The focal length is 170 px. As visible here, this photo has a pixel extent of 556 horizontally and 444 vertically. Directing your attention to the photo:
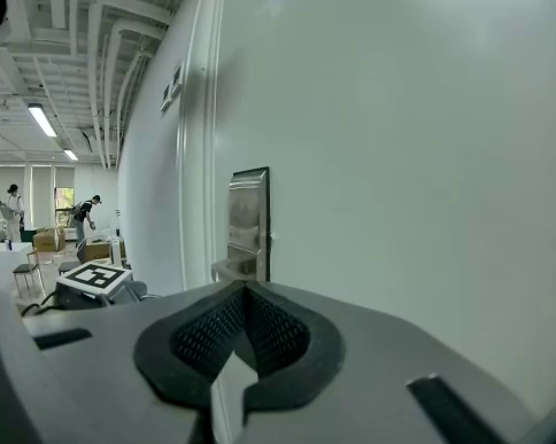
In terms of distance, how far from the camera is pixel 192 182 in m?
0.301

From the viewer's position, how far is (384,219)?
13.4cm

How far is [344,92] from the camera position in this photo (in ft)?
0.436

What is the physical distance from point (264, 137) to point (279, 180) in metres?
0.061

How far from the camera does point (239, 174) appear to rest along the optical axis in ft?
0.756

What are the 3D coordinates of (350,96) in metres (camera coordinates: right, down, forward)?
(0.071, -0.109, 0.130)

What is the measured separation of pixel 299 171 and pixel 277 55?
162 mm

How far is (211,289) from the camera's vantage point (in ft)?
0.291

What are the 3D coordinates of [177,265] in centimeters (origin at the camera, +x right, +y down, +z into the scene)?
(-28.1, 13.3, 44.3)

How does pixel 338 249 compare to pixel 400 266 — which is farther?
pixel 338 249

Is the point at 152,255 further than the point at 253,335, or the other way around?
the point at 152,255

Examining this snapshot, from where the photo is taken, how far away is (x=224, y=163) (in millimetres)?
257

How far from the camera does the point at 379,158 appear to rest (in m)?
0.129

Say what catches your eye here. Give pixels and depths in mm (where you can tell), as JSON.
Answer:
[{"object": "hall", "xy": [17, 203]}, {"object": "plate", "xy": [248, 210], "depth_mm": 217}]

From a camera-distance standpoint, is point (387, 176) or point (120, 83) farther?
point (120, 83)

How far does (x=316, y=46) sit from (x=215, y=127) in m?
0.208

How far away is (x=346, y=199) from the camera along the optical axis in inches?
5.97

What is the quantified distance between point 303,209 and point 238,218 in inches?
3.70
